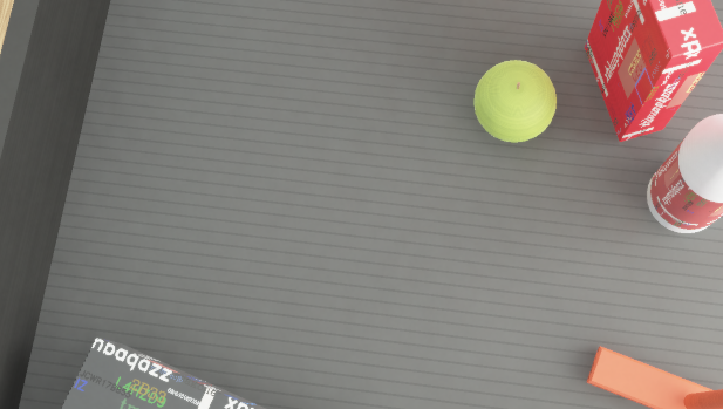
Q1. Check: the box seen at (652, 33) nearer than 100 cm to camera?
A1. Yes.

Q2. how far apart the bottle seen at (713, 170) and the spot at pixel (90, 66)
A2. 53.2 cm.

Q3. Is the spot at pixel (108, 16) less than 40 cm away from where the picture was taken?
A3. No.

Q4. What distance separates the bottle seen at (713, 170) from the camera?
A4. 62.2 cm.

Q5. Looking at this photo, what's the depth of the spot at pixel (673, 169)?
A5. 67.5 cm.

